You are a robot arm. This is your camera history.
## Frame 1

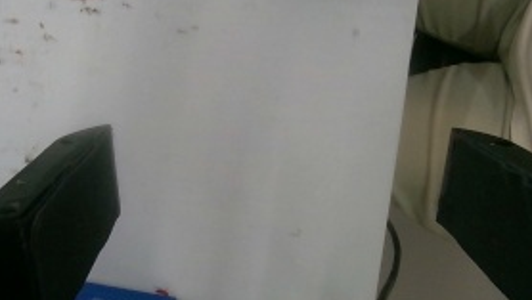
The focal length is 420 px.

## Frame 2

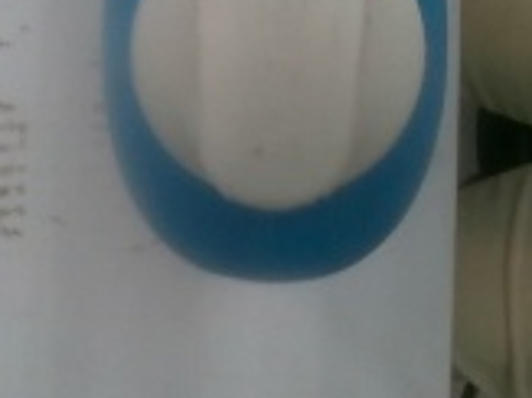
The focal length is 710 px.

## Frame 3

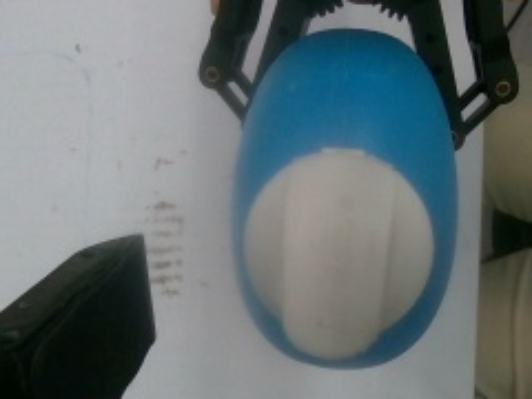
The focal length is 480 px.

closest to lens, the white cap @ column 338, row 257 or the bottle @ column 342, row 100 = white cap
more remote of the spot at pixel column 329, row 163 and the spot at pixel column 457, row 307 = spot at pixel column 457, row 307
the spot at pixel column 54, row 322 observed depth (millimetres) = 69
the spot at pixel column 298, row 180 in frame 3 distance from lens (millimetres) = 86
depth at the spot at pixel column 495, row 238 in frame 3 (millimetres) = 542
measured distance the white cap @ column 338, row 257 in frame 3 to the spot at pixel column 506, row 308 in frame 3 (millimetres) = 459
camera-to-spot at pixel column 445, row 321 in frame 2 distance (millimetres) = 381
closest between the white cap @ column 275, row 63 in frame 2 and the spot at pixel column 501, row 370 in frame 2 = white cap @ column 275, row 63 in frame 2
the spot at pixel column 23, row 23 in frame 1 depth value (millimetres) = 290
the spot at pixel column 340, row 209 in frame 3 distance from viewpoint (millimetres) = 81
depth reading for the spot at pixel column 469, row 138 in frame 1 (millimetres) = 91
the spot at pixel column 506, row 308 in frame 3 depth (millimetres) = 462
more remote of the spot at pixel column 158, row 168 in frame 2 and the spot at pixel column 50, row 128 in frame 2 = spot at pixel column 50, row 128 in frame 2
